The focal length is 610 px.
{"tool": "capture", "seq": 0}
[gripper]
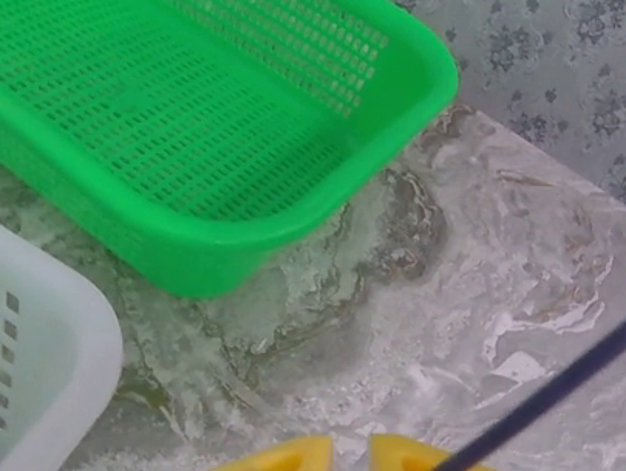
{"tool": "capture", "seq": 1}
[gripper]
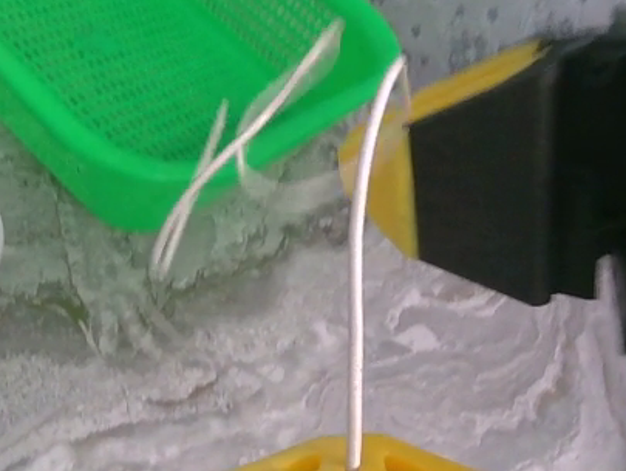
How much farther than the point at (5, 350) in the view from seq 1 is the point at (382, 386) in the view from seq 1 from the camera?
Around 71 mm, I think.
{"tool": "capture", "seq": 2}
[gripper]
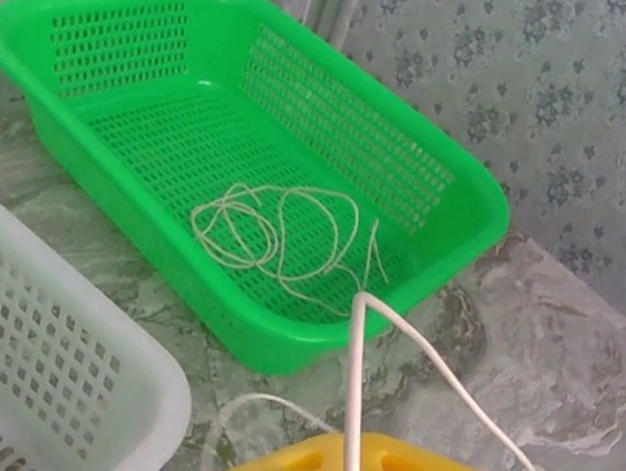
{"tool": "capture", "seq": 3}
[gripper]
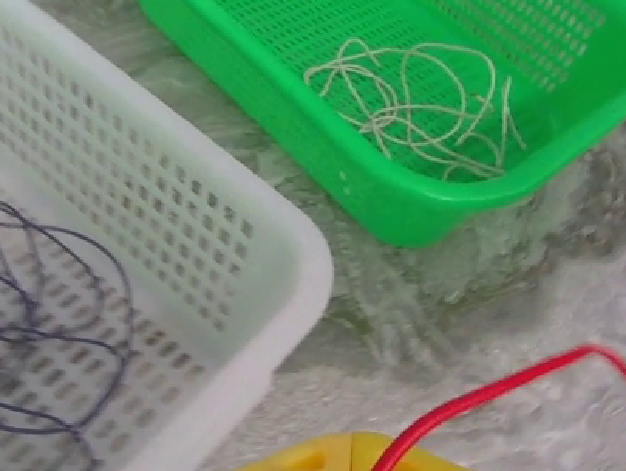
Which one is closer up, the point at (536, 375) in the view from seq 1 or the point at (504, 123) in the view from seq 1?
The point at (504, 123) in the view from seq 1 is the nearer one.
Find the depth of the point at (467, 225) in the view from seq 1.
Its depth is about 148 mm.
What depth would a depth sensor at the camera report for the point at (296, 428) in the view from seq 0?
The point at (296, 428) in the view from seq 0 sits about 308 mm away.
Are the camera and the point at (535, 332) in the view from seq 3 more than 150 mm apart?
Yes.
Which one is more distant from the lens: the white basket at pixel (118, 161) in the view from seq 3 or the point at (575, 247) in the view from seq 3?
The point at (575, 247) in the view from seq 3 is the more distant one.
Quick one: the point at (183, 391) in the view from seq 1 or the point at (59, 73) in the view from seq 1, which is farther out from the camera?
The point at (59, 73) in the view from seq 1 sits farther back.
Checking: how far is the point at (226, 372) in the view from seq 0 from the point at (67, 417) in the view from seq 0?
I get 142 mm.
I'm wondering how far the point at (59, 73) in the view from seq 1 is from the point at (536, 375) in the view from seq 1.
It comes to 396 mm.
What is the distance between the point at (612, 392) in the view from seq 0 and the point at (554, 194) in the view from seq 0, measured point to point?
Approximately 179 mm.
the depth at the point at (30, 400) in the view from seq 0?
Its depth is about 236 mm.
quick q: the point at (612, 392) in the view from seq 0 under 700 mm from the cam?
Yes.
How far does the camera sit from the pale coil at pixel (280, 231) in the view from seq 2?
Looks like 503 mm.
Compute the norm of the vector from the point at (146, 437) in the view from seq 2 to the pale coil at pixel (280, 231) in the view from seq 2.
It comes to 268 mm.
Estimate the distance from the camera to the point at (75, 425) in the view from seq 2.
The depth is 317 mm.
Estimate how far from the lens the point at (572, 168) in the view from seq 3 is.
I'd say 441 mm.
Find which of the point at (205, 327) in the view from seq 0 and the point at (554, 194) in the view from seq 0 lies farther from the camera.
The point at (554, 194) in the view from seq 0 is further away.
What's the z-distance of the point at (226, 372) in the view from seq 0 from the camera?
About 318 mm from the camera.
